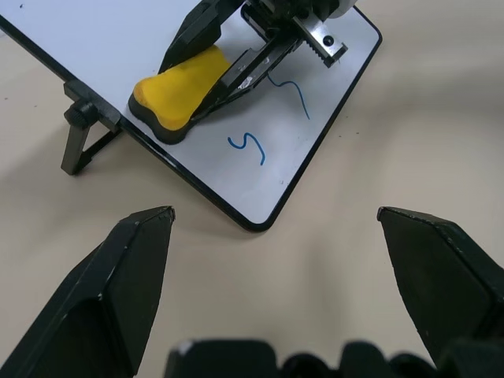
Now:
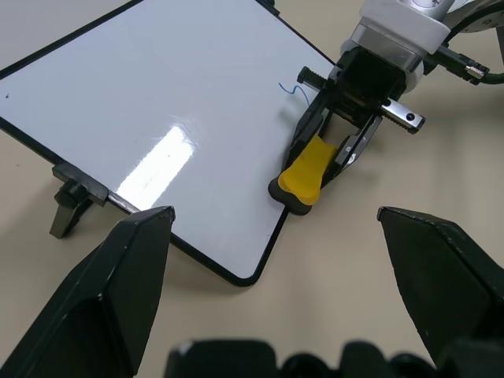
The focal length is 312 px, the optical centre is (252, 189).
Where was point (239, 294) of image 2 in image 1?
[251, 240]
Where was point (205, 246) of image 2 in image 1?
[218, 185]
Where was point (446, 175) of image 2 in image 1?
[487, 137]
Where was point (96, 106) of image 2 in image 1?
[113, 29]
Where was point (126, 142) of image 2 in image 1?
[143, 69]
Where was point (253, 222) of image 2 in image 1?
[272, 168]
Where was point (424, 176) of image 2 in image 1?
[461, 136]
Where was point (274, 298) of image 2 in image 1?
[287, 246]
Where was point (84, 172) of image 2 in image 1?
[97, 93]
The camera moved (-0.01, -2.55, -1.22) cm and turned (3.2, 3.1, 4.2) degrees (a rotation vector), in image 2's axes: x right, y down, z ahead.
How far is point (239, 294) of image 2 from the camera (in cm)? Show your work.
In image 1: (251, 240)
Lens distortion: small
Without the rotation = (251, 240) rotated by (-3.2, -3.1, -4.2) degrees = (238, 259)
Parallax in y = 259 - 294 = -35 px
Pixels from centre = 259 - 189 = 70 px
Depth = (focal length × move down - pixels from centre × move ahead) / parallax = (312 × (-2.55) - 70 × (-1.22)) / (-35) = (-795.6 - (-85.4)) / (-35) = -710.2 / (-35) = 20.3 cm
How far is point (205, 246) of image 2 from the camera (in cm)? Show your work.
In image 1: (218, 185)
Lens distortion: small
Without the rotation = (218, 185) rotated by (-3.2, -3.1, -4.2) degrees = (201, 206)
Parallax in y = 206 - 246 = -40 px
Pixels from centre = 206 - 189 = 17 px
Depth = (focal length × move down - pixels from centre × move ahead) / parallax = (312 × (-2.55) - 17 × (-1.22)) / (-40) = (-795.6 - (-20.74)) / (-40) = -774.86 / (-40) = 19.4 cm
